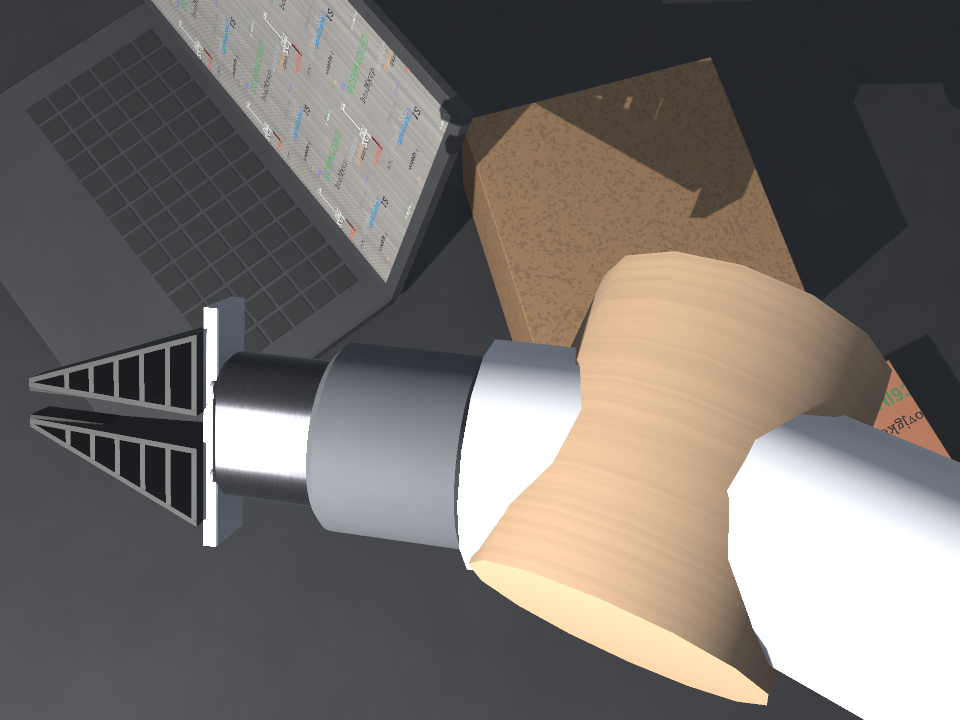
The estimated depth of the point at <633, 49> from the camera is 94.0 cm.
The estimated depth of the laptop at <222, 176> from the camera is 89.1 cm.
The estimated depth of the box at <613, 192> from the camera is 79.5 cm.
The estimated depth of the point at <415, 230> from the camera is 79.8 cm.
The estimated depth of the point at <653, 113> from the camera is 81.3 cm.
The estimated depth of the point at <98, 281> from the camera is 86.6 cm.
